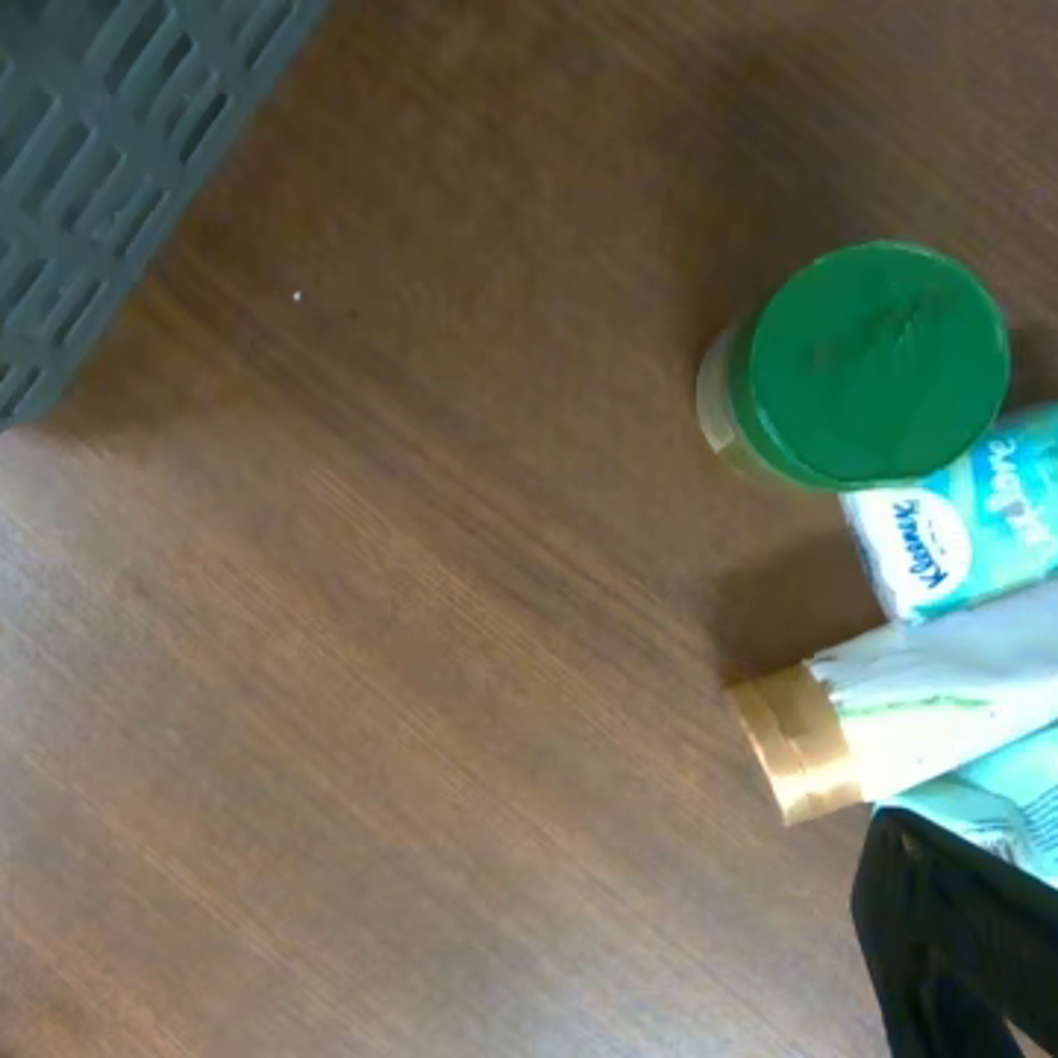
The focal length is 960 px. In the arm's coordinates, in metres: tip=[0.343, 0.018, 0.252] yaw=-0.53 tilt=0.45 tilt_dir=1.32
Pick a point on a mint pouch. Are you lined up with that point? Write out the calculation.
Mint pouch: at (1009, 518)
Going straight down, the gripper lands at: (488, 609)
Error right in the image ≈ 0.164 m
Error up in the image ≈ 0.035 m
Image right, in the arm's axes = (cos(yaw), sin(yaw)) = (cos(-0.53), sin(-0.53)) = (0.863, -0.506)
Image up, in the arm's axes = (-sin(yaw), cos(yaw)) = (0.506, 0.863)
Move = error right × image right + error up × image up = 0.164 × (0.863, -0.506) + 0.035 × (0.506, 0.863) = (0.159, -0.053) m
New position = tip + move = (0.343, 0.018) + (0.159, -0.053) = (0.502, -0.035) m
Distance to move = √(0.159² + (-0.053)²) = 0.168 m
Lined up (within 0.02 m)? 0.168 ≥ 0.02, so no
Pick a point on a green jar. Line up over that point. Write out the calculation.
Green jar: at (856, 380)
Going straight down, the gripper lands at: (488, 609)
Error right in the image ≈ 0.100 m
Error up in the image ≈ 0.071 m
Image right, in the arm's axes = (cos(yaw), sin(yaw)) = (cos(-0.53), sin(-0.53)) = (0.863, -0.506)
Image up, in the arm's axes = (-sin(yaw), cos(yaw)) = (0.506, 0.863)
Move = error right × image right + error up × image up = 0.100 × (0.863, -0.506) + 0.071 × (0.506, 0.863) = (0.122, 0.011) m
New position = tip + move = (0.343, 0.018) + (0.122, 0.011) = (0.465, 0.029) m
Distance to move = √(0.122² + 0.011²) = 0.122 m
Lined up before moving (within 0.02 m)? 0.122 ≥ 0.02, so no
